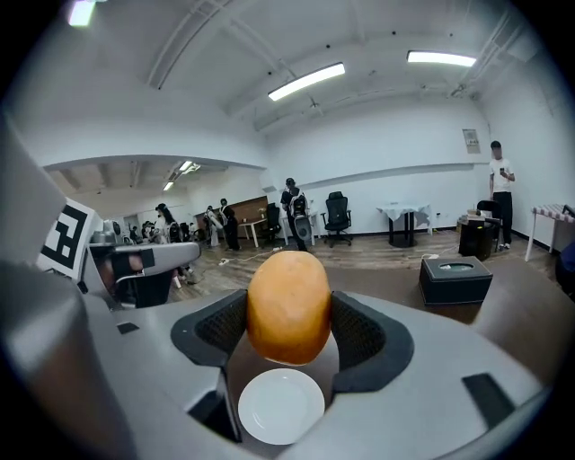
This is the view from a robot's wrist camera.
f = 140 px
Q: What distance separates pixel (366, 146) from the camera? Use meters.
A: 2.61
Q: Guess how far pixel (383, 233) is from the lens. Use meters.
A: 2.92
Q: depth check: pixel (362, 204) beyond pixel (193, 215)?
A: no
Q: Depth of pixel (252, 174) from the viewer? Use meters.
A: 4.35
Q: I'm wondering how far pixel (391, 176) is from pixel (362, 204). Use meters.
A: 0.93
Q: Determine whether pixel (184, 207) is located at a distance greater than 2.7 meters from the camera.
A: yes
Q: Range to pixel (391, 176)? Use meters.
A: 2.55
